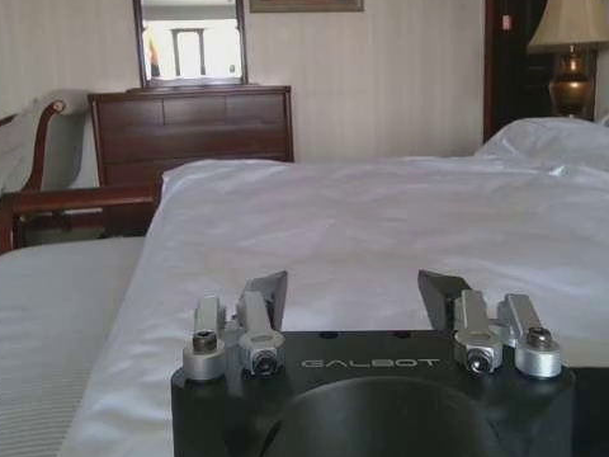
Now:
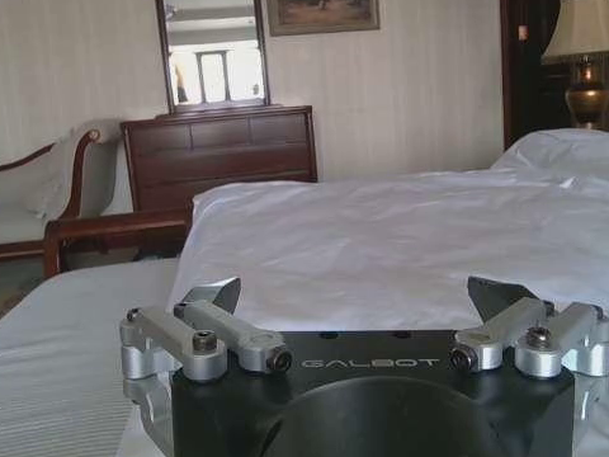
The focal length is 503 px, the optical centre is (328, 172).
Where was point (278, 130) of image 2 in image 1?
[255, 109]
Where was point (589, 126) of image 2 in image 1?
[572, 117]
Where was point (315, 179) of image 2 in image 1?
[291, 160]
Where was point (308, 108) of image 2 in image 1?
[287, 88]
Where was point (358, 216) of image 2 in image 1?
[340, 197]
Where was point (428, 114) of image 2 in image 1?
[408, 101]
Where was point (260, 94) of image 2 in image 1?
[237, 73]
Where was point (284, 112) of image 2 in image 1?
[262, 91]
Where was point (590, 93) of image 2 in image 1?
[573, 84]
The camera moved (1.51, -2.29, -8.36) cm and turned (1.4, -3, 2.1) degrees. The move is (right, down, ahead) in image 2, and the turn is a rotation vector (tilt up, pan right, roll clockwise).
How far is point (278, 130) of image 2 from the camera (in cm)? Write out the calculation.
In image 1: (255, 109)
Lens distortion: small
With the camera's turn undone = (255, 109) rotated by (-1.4, 3, -2.1) degrees = (280, 124)
Parallax in y = 124 - 130 = -6 px, too small to triangulate
Depth by eye: about 314.8 cm
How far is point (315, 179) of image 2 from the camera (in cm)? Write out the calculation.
In image 1: (291, 160)
Lens distortion: small
With the camera's turn undone = (291, 160) rotated by (-1.4, 3, -2.1) degrees = (317, 173)
Parallax in y = 173 - 179 = -6 px, too small to triangulate
Depth by eye: about 324.1 cm
